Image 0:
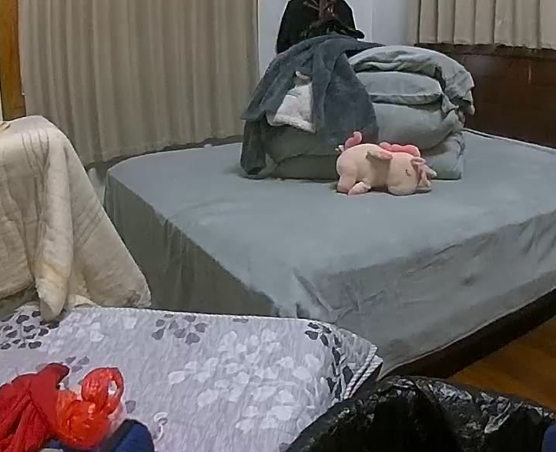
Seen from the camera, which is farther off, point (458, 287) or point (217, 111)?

It would be point (217, 111).

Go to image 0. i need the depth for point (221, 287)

Around 109.5 cm.

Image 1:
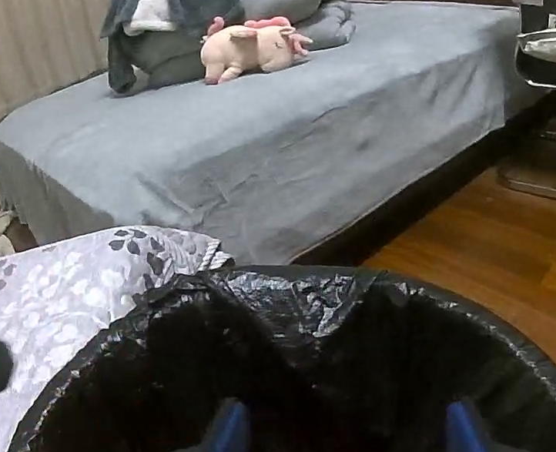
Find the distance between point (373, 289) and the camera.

Approximately 31.3 cm.

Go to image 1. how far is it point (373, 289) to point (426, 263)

89.8 cm

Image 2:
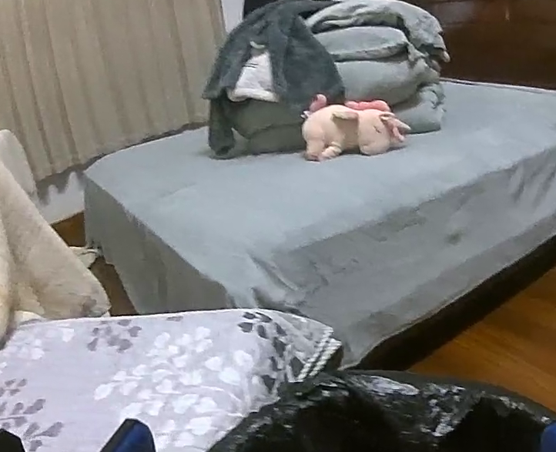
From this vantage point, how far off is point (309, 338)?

About 59.6 cm.

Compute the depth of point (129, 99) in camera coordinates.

Its depth is about 266.9 cm.

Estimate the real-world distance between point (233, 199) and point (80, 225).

I'd say 190.8 cm.

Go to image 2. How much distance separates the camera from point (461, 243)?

110.5 cm from the camera.

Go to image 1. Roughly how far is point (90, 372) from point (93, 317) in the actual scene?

Around 11.0 cm.

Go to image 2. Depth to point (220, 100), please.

That's 165.1 cm.

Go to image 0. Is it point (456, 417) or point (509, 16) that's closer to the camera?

Point (456, 417) is closest.

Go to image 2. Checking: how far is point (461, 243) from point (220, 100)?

Close to 98.8 cm.

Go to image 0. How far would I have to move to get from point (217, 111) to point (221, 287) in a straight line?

Straight line: 209.2 cm.

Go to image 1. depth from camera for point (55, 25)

Roughly 235.8 cm from the viewpoint.

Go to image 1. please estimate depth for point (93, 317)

It's about 39.0 cm away.

